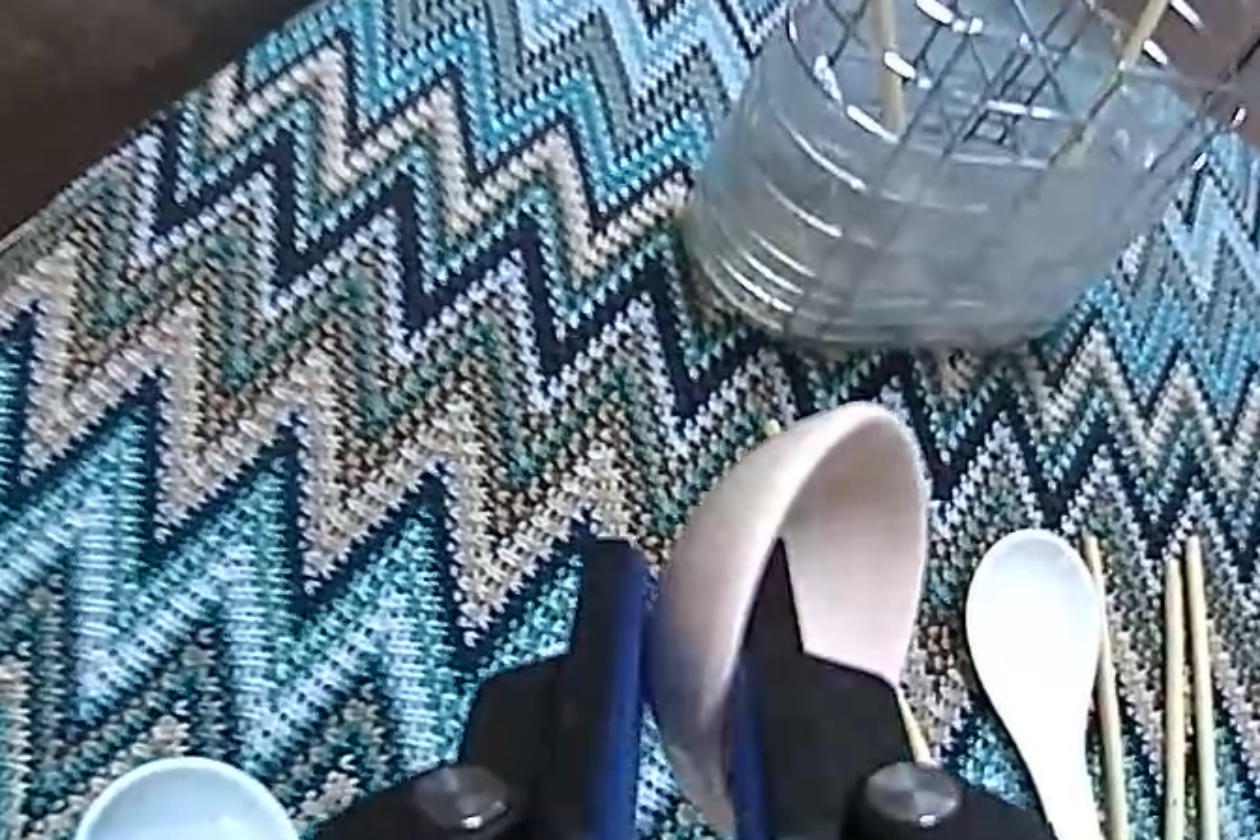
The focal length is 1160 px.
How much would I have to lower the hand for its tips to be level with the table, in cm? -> 14.7 cm.
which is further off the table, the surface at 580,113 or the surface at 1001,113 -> The surface at 1001,113.
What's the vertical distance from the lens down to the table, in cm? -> 26.4 cm.
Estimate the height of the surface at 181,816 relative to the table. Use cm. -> 1.8 cm.
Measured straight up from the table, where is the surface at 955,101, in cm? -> 10.5 cm.
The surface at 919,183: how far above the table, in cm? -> 7.8 cm.
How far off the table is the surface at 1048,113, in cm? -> 10.3 cm.
